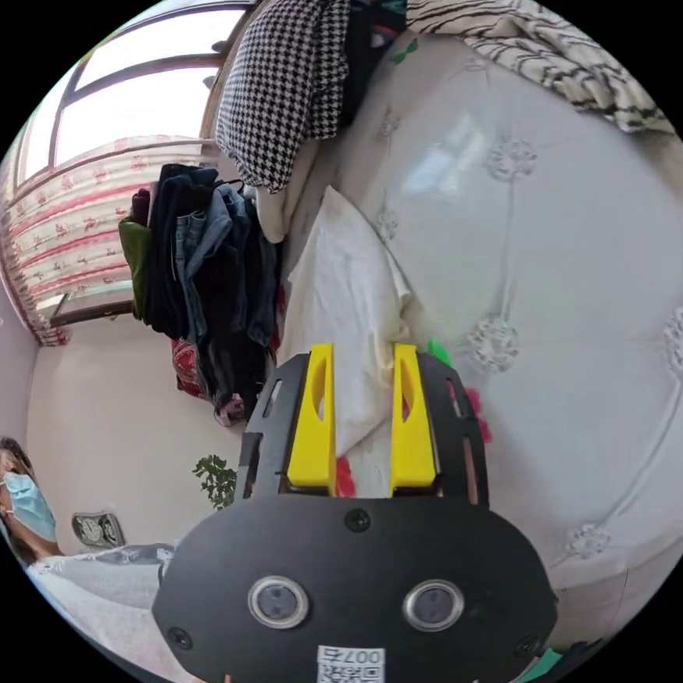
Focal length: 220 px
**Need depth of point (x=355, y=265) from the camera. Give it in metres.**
0.232 m

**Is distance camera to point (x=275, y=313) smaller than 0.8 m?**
yes

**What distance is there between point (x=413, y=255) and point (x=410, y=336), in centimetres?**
7.2 cm

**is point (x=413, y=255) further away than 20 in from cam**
no

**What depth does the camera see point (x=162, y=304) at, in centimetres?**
40.9 cm

